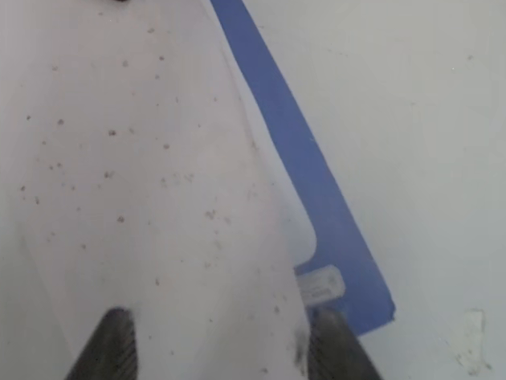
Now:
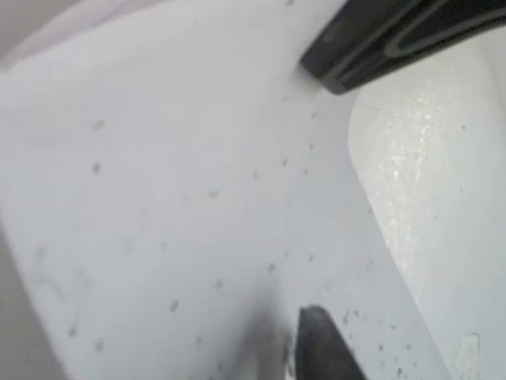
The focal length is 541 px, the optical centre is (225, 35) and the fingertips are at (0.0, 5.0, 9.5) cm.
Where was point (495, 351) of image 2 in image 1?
[504, 325]
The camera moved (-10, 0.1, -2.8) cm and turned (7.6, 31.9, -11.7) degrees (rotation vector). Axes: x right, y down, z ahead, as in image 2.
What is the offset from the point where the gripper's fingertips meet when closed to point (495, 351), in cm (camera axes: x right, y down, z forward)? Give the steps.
Same point in image 1: (504, 325)
Lens distortion: small
Corrected for the turn = (504, 325) rotated by (-7.6, -31.9, 11.7) degrees = (122, 415)
Disparity in x = 122 - 495 = -373 px
Pixels from centre = 122 - 225 = -103 px
Depth = (focal length × move right - pixels from centre × move ahead) / disparity = (541 × (-10) - (-103) × (-2.8)) / (-373) = (-5410 - 288.4) / (-373) = -5698.4 / (-373) = 15.3 cm
Right of the camera ≈ 7.7 cm
Down from the camera ≈ 8.4 cm
Offset = (right, down, depth) - fingertips = (7.7, 8.4, 15.3) - (0.0, 5.0, 9.5) = (7.7, 3.4, 5.8) cm
Would closing now pinch that exact spot? no
